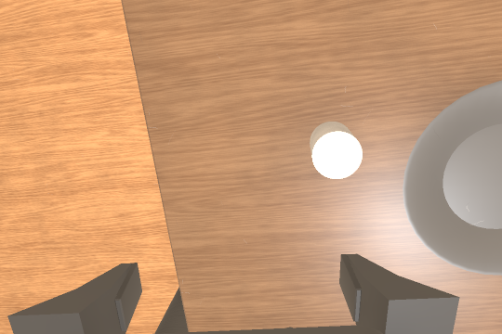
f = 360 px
how far forward must the claw go to be level with pixel (454, 119)
(Unit: mm)
=> 104
how far forward must the claw go to be level with the cylinder
(Unit: mm)
=> 85
how far forward must the claw go to be level with pixel (202, 6)
(Unit: mm)
=> 147
